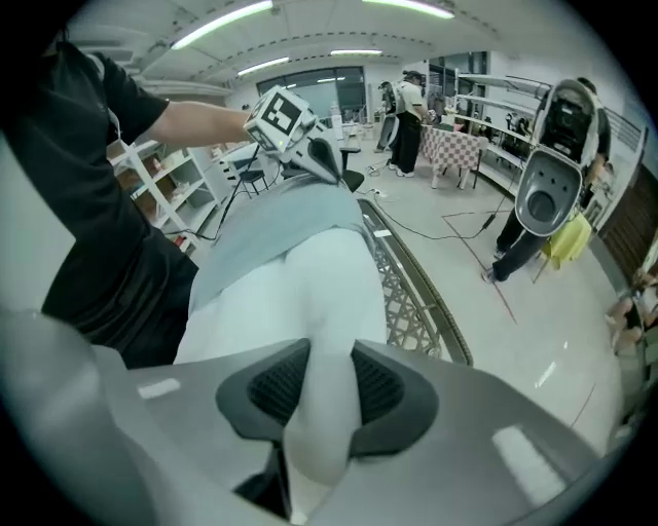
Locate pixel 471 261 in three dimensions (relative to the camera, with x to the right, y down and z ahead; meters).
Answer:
(1.236, -0.019, 1.059)

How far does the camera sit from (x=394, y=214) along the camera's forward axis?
5.138ft

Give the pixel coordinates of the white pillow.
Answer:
[330,400]

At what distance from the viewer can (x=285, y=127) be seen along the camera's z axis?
18.5cm

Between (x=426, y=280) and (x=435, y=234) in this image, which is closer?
(x=426, y=280)

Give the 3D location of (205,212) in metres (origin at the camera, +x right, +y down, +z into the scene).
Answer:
(-1.935, -0.811, 1.999)

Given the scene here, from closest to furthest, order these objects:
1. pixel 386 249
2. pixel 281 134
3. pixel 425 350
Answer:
pixel 281 134 < pixel 425 350 < pixel 386 249

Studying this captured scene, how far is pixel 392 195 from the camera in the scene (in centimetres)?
179.2

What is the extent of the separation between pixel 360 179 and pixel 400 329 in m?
1.17

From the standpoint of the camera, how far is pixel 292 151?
23.0 centimetres

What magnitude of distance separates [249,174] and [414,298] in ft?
7.50

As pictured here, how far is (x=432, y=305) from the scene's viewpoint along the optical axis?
301 millimetres

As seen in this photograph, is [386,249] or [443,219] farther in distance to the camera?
[443,219]

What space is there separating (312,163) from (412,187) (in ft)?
7.17

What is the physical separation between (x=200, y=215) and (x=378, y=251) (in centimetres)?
271.3

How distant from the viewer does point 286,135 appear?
0.19 metres

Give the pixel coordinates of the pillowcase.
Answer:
(279, 231)

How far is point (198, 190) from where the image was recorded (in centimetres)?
200.9

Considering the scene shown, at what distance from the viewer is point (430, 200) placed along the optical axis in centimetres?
164.0
